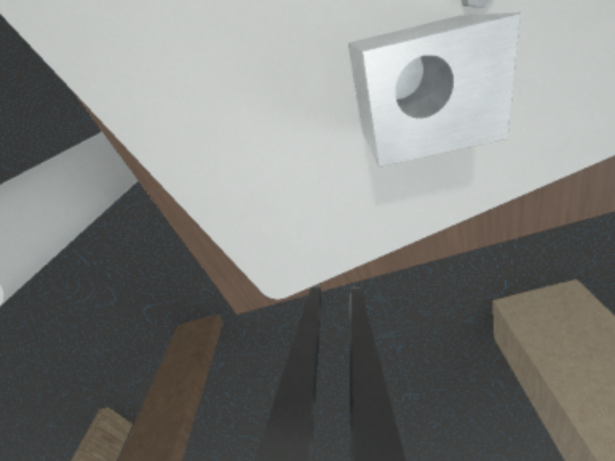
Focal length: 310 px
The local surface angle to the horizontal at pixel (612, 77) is 0°.
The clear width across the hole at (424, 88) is 3.1 centimeters.
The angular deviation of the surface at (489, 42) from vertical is 90°.
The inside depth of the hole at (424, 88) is 5.3 centimeters.
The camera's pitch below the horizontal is 56°.
